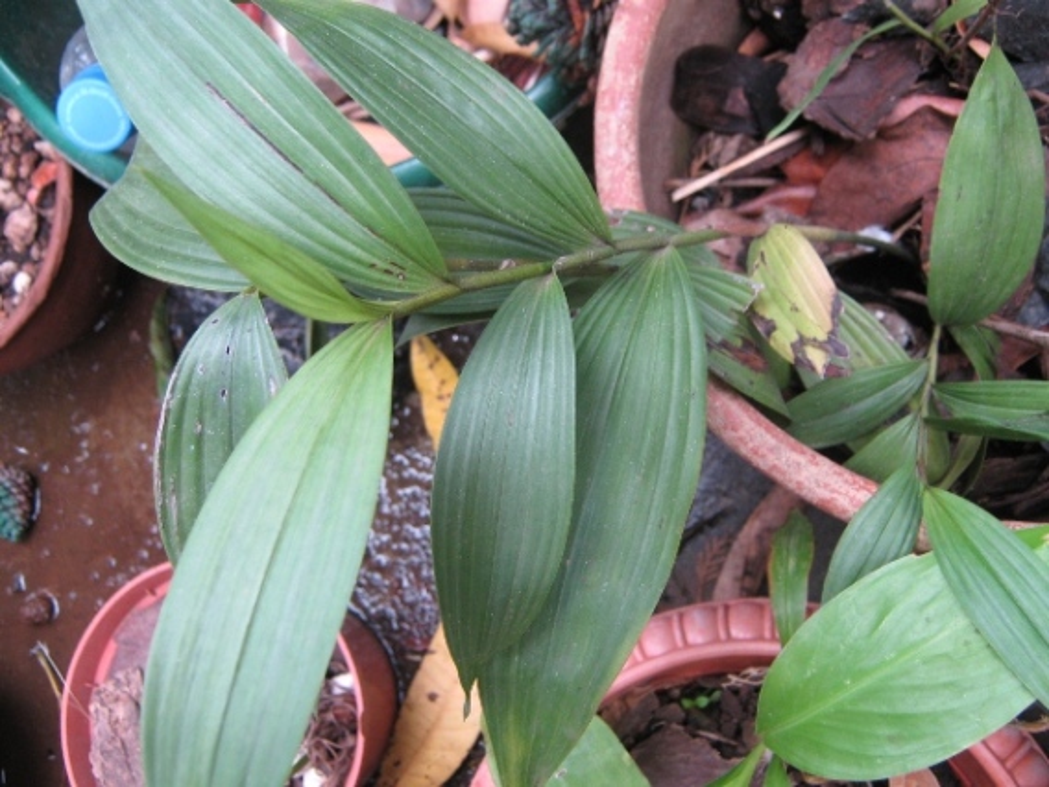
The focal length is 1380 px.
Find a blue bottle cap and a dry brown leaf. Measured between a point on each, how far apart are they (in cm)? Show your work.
Blue bottle cap: at (93, 111), depth ≈ 54.3 cm
Dry brown leaf: at (433, 385), depth ≈ 58.0 cm
Offset across the image ≈ 17.0 cm
Depth offset = 58.0 - 54.3 = 3.7 cm
Distance = sqrt(offset across the image^2 + depth offset^2) = sqrt(17.0^2 + 3.7^2) = 17.4 cm
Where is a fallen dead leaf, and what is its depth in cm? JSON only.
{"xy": [885, 174], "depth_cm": 47.5}
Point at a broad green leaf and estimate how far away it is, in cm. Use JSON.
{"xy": [506, 475], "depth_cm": 35.3}
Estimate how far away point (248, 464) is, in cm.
31.1
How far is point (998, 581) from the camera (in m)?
0.366
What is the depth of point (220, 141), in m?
0.339
